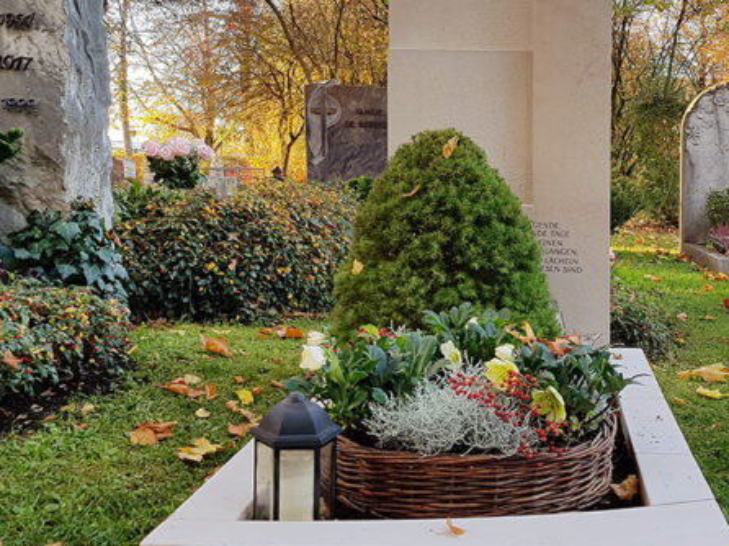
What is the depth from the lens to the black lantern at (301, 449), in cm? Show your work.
Opposite edges: (295, 392), (295, 521)
True span across the line of sight ≈ 34.5 cm
Span in pixels = 521 - 392 = 129 px
Focal length ≈ 860 px
Distance from the camera = focal length · true span / span in pixels = 860 · 34.5 / 129 = 230.0 cm
